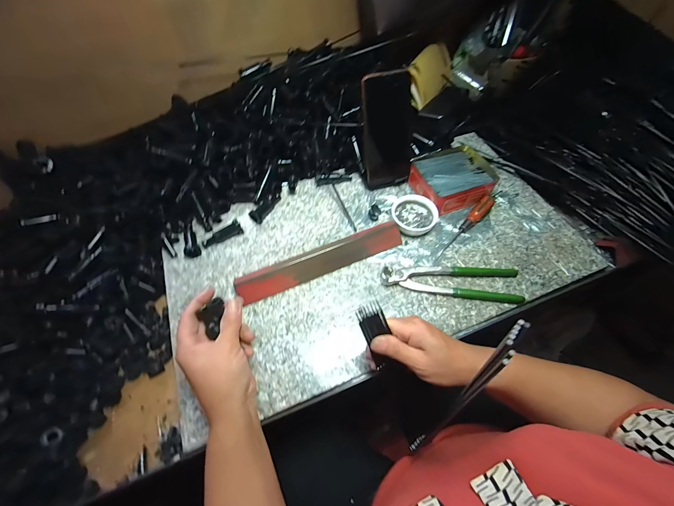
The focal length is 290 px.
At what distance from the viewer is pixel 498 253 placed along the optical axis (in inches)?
18.42

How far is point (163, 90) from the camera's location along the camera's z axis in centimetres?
58.1

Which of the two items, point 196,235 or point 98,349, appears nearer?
point 98,349

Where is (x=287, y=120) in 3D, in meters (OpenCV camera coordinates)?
(-0.090, -0.243, 0.540)

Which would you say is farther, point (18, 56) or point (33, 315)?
point (18, 56)

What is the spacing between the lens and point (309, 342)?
394mm

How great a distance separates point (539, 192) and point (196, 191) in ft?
2.032

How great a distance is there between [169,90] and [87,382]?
0.530 m

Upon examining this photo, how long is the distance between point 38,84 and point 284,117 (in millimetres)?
422

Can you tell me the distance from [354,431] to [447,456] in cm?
17.3

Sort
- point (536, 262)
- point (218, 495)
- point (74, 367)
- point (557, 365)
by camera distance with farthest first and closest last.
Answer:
point (536, 262)
point (74, 367)
point (557, 365)
point (218, 495)

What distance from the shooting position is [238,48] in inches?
22.84

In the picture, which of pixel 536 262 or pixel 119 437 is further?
pixel 536 262

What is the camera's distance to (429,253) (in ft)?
1.529

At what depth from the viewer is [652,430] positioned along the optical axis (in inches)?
9.77

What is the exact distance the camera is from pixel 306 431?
0.473 m

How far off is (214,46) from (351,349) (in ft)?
1.998

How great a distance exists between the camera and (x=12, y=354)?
0.362 meters

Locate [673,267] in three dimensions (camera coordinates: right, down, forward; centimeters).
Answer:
(50.1, 2.2, 43.5)

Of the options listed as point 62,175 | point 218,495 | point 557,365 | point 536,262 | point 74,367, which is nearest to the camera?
point 218,495

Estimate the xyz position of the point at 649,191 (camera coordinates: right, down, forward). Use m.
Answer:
(0.495, -0.097, 0.462)

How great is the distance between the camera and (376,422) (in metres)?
0.467

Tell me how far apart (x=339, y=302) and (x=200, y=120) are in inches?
16.79
